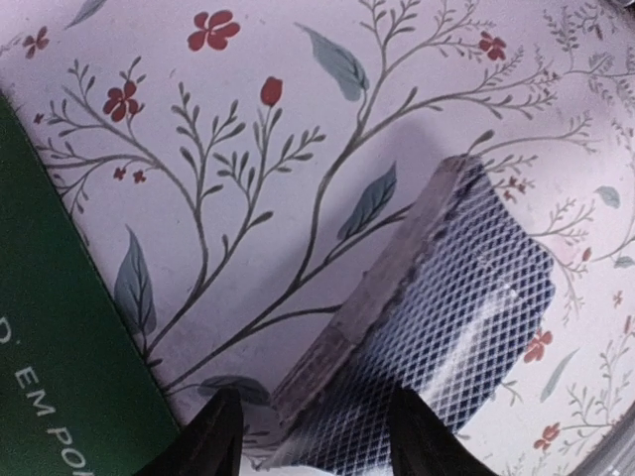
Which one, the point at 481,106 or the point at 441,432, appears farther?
the point at 481,106

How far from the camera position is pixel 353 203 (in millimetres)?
99

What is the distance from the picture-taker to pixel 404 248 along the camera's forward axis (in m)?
0.091

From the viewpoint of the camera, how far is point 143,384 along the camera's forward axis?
0.289 feet

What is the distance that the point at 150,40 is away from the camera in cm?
8.7

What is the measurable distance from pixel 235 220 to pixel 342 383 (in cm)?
5.3

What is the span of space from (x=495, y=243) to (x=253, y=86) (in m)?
0.084

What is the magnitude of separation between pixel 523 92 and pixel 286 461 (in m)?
0.157

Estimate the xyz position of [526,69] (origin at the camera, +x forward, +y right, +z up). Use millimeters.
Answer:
(111, 88, 68)

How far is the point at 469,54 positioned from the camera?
10.5cm

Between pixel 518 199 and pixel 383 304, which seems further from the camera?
pixel 518 199

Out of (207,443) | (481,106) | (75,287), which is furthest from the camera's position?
(481,106)

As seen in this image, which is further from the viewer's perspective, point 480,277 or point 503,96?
point 503,96

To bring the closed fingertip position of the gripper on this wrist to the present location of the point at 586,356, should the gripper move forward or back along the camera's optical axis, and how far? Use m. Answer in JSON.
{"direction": "forward", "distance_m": 0.030}

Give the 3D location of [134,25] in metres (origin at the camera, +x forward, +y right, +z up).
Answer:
(0.085, -0.059, 0.068)

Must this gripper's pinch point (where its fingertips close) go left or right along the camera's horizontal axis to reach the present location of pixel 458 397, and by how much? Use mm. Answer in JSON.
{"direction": "right", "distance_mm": 42}

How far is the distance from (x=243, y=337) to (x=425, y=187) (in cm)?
7.2

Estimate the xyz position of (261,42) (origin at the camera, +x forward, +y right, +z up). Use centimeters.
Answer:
(9.3, -1.7, 6.0)

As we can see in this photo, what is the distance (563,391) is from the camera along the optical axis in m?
0.121

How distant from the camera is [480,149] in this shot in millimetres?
107

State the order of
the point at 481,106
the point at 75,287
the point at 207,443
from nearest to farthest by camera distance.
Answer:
1. the point at 207,443
2. the point at 75,287
3. the point at 481,106

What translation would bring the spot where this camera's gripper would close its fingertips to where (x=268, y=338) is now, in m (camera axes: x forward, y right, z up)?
(0.003, -0.014, 0.021)

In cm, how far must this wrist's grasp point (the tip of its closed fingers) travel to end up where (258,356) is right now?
2.3

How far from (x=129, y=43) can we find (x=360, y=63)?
0.248 feet

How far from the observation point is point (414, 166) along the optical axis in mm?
103

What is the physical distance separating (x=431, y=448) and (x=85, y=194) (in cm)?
11.4

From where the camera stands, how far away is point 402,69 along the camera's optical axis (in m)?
0.101
